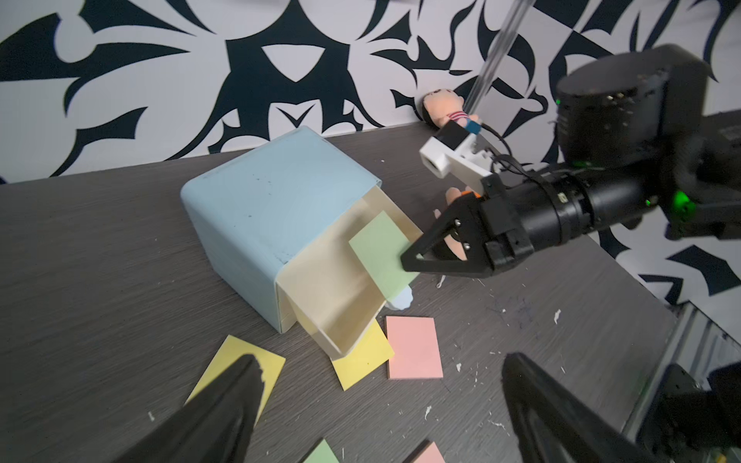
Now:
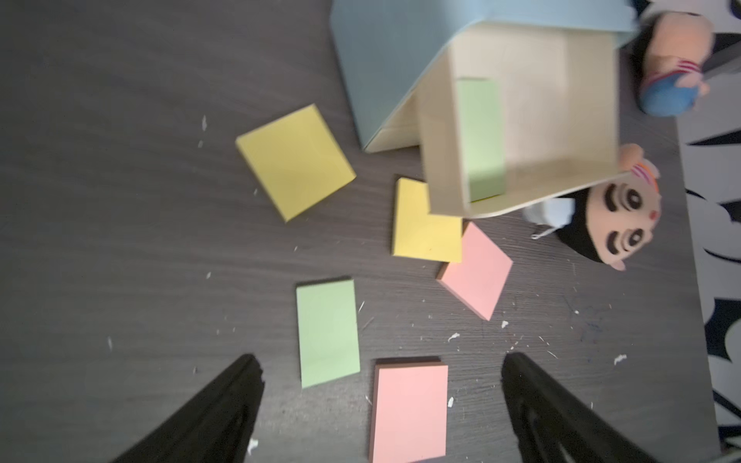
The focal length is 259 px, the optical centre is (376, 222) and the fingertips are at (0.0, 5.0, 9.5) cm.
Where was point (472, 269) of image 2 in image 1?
[407, 350]
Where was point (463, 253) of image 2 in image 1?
[393, 345]
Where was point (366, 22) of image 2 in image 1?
[233, 274]
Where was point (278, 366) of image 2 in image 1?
out of view
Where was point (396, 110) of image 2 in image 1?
[279, 310]
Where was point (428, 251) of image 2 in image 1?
[368, 366]
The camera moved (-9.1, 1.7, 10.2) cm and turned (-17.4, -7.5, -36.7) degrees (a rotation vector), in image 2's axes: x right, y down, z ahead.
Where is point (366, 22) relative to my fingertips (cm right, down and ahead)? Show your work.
Match in image 1: (233, 274)
Lens distortion: small, but non-square pixels can throw off triangulation
Estimated depth ≈ 19.8 cm
Right of the camera ≈ -0.8 cm
Down from the camera ≈ -14.3 cm
Offset = (right, down, depth) − fingertips = (-0.8, -14.3, 19.8) − (0.0, 5.0, 9.5) = (-0.8, -19.3, 10.3) cm
Would the fingertips close on that exact spot? no
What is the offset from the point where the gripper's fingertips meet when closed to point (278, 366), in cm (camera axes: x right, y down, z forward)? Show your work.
Match in image 1: out of view, so can't triangulate
Estimated depth ≈ 21.6 cm
Right of the camera ≈ -8.2 cm
Down from the camera ≈ 11.3 cm
Offset = (right, down, depth) − fingertips = (-8.2, 11.3, 21.6) − (0.0, 5.0, 9.5) = (-8.2, 6.3, 12.1) cm
Would the fingertips close on that exact spot? no
